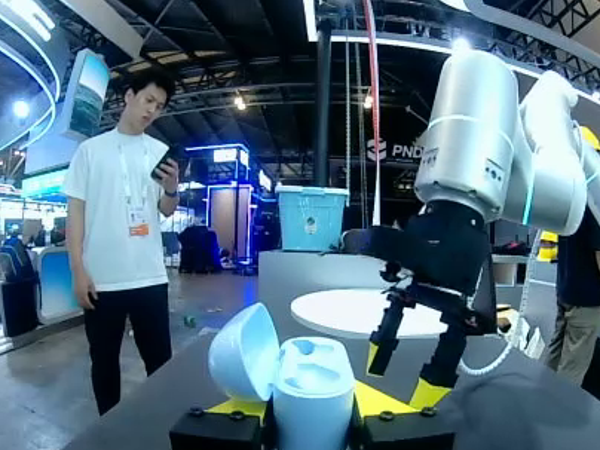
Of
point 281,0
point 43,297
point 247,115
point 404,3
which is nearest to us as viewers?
point 43,297

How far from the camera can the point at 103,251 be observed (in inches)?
37.82

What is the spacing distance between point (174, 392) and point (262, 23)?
4448 millimetres

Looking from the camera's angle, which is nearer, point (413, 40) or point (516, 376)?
point (516, 376)

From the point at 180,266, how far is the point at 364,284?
4.526 meters

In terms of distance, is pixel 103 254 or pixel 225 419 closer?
pixel 225 419

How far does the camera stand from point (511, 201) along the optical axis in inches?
11.59

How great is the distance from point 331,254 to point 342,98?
4.376 m

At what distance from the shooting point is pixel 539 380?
0.343 m

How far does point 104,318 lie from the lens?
0.953 m

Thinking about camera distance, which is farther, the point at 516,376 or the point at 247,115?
the point at 247,115

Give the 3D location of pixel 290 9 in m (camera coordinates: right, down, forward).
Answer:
(-0.147, -2.755, 3.287)

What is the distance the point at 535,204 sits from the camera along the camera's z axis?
11.06 inches

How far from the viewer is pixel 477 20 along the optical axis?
2.662 m

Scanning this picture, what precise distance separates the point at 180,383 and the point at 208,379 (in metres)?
0.045

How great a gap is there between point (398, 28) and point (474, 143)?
11.606ft

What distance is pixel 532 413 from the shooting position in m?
0.260

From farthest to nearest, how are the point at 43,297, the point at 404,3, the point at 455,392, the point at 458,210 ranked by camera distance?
the point at 404,3, the point at 43,297, the point at 455,392, the point at 458,210

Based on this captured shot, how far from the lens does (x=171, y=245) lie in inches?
205.85

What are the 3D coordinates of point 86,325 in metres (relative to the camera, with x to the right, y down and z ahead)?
(-0.824, 0.355, 0.950)

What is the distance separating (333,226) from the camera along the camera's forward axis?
152.7cm

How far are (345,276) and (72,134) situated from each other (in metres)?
3.002

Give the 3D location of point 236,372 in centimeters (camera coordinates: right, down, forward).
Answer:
(-1.9, 4.4, 8.5)
